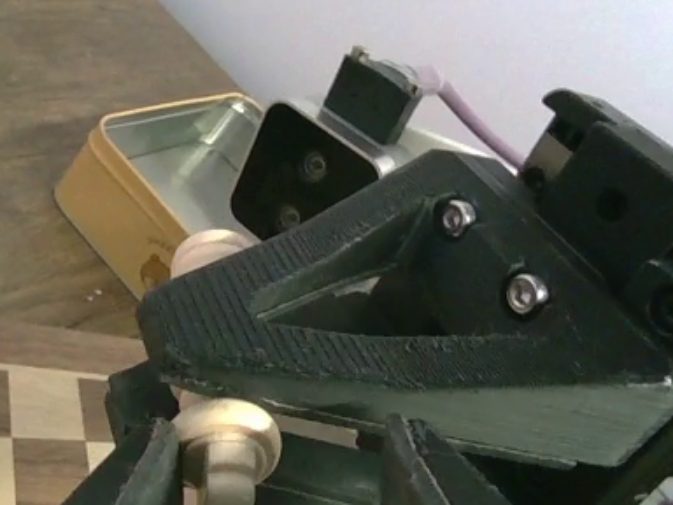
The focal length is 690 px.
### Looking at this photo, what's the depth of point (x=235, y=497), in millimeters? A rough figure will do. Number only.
92

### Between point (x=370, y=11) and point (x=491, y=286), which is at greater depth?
point (x=370, y=11)

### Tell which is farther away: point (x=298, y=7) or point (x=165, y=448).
point (x=298, y=7)

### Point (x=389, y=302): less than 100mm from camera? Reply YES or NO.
NO

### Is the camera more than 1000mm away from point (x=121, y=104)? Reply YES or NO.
NO

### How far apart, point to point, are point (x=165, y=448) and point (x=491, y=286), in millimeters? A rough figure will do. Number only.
67

